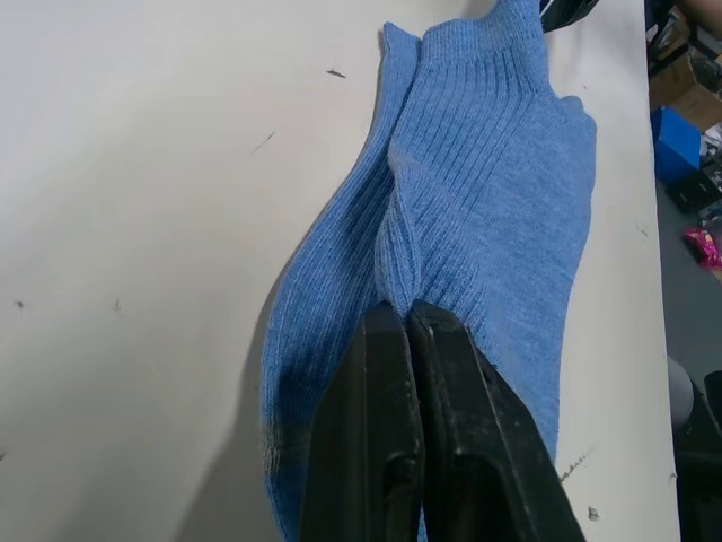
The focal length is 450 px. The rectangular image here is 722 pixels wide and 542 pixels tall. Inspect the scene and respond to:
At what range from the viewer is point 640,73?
310 mm

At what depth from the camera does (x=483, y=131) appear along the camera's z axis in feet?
0.498

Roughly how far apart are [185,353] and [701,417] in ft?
1.101

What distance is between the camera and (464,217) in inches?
5.12

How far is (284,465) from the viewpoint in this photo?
3.61 inches

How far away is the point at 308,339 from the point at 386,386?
0.042m

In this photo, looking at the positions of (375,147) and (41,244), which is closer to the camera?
(41,244)

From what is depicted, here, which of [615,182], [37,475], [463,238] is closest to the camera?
[37,475]

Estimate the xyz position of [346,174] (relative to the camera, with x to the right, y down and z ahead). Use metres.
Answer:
(-0.004, -0.030, 0.141)

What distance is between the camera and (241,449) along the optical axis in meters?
0.092

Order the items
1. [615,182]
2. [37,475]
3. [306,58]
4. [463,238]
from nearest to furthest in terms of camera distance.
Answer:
[37,475] → [463,238] → [306,58] → [615,182]

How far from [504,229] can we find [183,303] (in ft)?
0.307

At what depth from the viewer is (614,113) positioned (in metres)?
0.260

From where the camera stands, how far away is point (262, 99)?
145 millimetres

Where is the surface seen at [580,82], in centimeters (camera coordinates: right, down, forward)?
(13.0, -11.0, 26.0)

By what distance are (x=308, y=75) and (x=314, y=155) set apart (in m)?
0.039

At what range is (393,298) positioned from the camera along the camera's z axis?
0.094 meters

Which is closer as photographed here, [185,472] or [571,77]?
[185,472]

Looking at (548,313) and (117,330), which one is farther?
(548,313)

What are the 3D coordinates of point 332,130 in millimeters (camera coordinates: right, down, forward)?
(-9, -47, 150)

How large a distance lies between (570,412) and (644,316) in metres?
0.068

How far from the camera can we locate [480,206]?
136 millimetres

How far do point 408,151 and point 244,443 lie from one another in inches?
3.84
